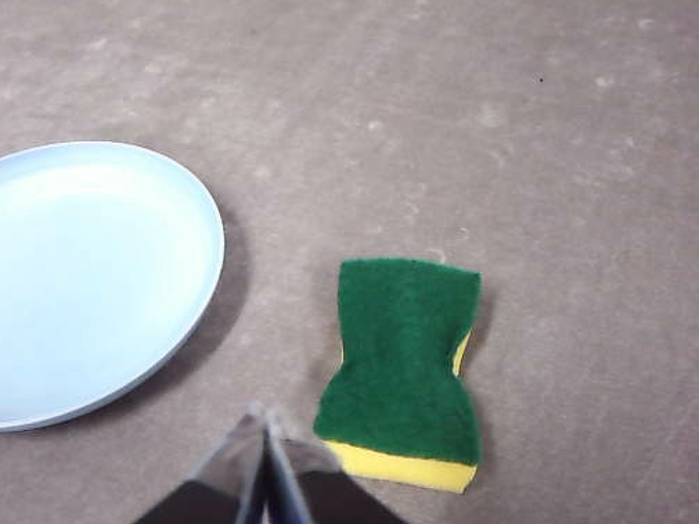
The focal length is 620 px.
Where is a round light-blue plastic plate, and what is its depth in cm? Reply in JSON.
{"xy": [39, 284], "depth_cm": 35.8}
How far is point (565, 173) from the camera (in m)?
0.378
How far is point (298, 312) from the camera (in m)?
0.338
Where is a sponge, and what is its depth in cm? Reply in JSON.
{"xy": [396, 415], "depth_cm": 26.0}
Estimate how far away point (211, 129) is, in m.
0.440
